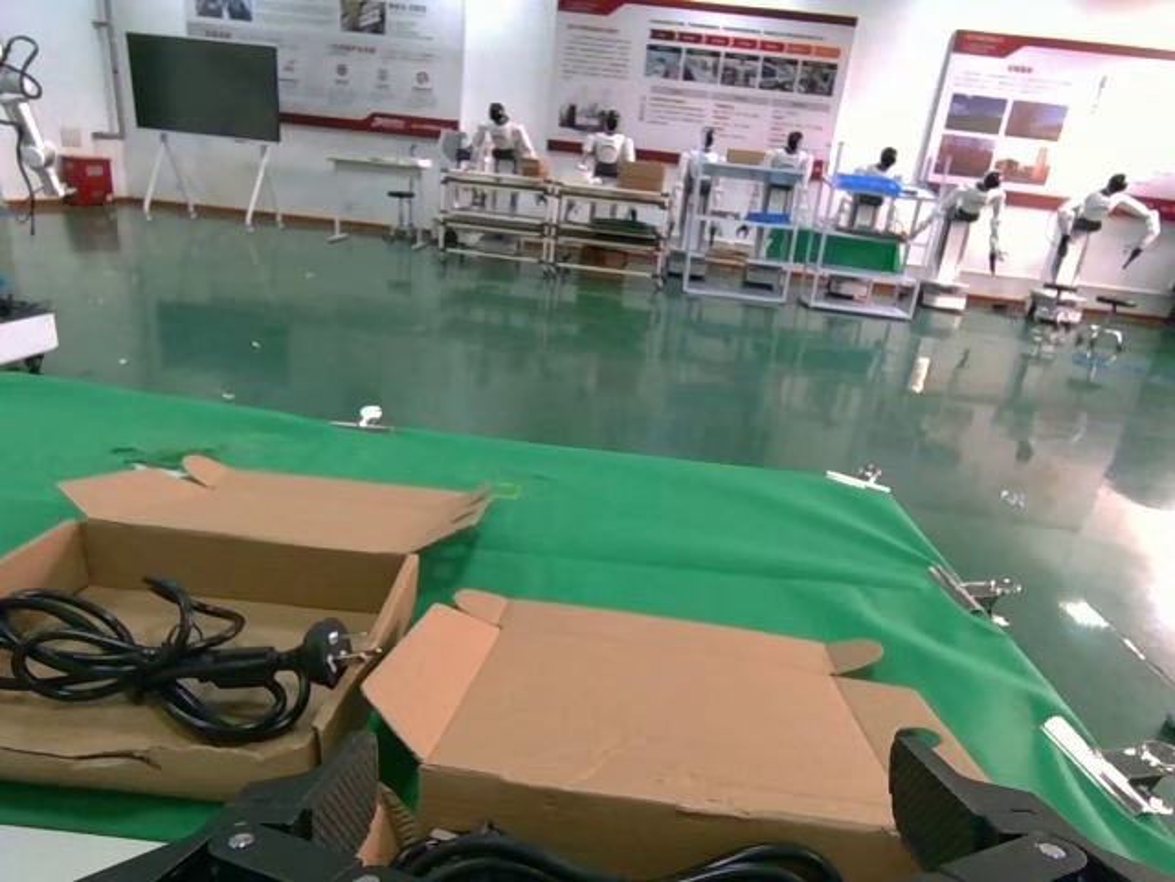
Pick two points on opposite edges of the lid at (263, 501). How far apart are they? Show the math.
Actual size ≈ 30.7 cm
Opposite edges: (78, 480), (468, 526)
Apparent size = √((468 − 78)² + (526 − 480)²) = 393 px
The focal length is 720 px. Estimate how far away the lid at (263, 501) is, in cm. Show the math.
Depth = focal length × actual size ÷ apparent size = 720 × 30.7 ÷ 393 = 56.2 cm
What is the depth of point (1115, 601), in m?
2.49
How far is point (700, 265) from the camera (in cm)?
636.8
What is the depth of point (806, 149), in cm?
632.2
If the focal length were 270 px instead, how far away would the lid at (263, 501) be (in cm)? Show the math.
Depth = focal length × actual size ÷ apparent size = 270 × 30.7 ÷ 393 = 21.1 cm
